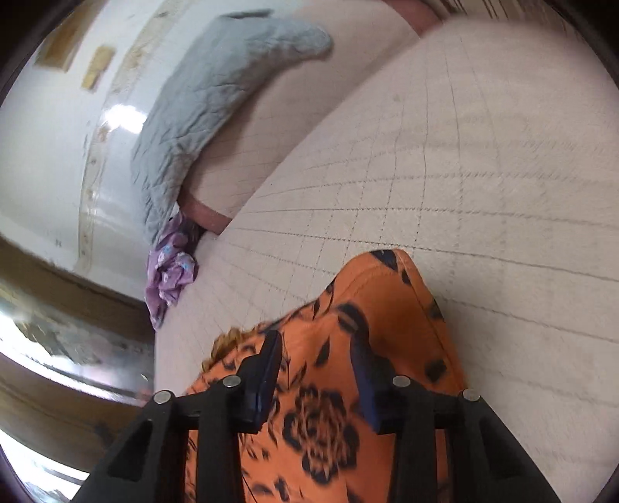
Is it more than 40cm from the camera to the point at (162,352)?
Yes.
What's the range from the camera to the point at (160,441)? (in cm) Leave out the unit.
4.6
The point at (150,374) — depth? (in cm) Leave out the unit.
92.0
